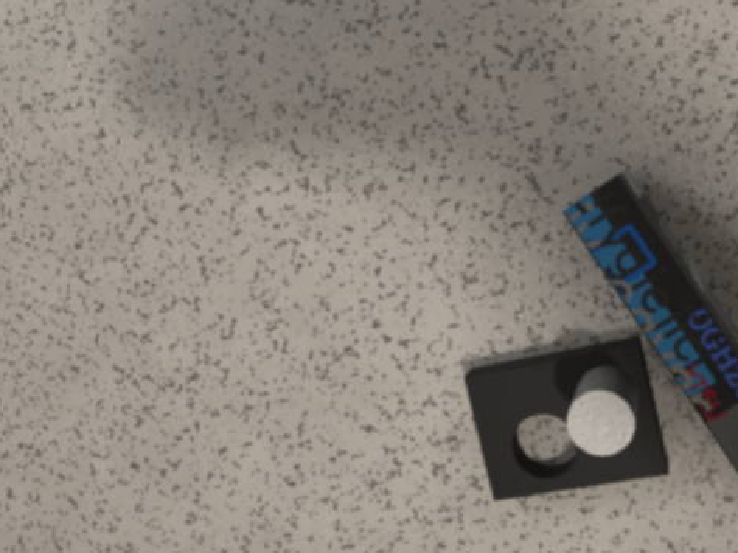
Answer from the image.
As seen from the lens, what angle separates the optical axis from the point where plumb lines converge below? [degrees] 20
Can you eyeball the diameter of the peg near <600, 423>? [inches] 1
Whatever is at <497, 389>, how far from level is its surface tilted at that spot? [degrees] 0
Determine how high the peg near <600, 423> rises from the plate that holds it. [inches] 2
